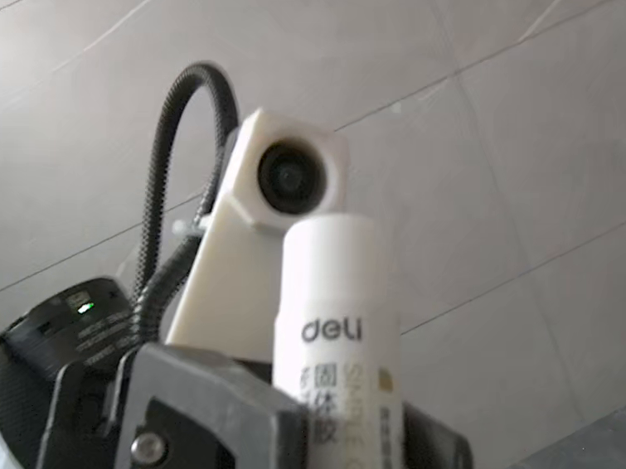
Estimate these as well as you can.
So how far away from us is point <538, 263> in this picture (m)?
I'd say 0.702 metres.
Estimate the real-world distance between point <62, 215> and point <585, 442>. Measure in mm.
Roughly 662 millimetres in a straight line.
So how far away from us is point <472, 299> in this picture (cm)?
That's 70.6 centimetres.
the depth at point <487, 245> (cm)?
Its depth is about 70.3 centimetres.
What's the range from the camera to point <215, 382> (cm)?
That's 10.9 centimetres.
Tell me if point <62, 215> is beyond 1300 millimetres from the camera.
No.
